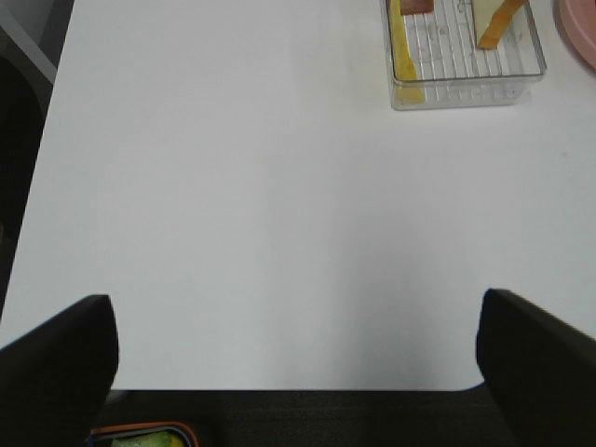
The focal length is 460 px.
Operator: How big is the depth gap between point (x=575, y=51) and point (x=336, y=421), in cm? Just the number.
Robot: 9.3
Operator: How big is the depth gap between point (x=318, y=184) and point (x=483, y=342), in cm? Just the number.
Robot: 30.2
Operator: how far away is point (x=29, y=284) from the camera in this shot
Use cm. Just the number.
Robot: 39.9
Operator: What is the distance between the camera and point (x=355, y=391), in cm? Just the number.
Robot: 36.4
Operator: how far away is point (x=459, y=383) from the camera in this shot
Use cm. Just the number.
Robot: 35.4
